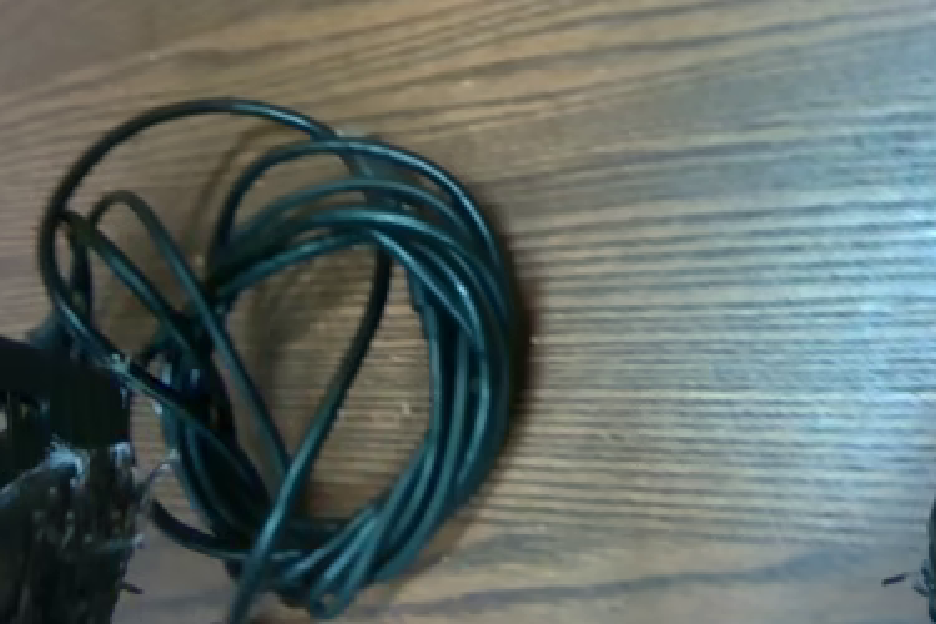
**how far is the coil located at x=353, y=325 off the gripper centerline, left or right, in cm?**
5.6 to the left

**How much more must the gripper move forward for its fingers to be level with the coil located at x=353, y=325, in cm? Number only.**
12.6

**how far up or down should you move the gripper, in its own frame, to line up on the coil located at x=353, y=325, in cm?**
6.1 down

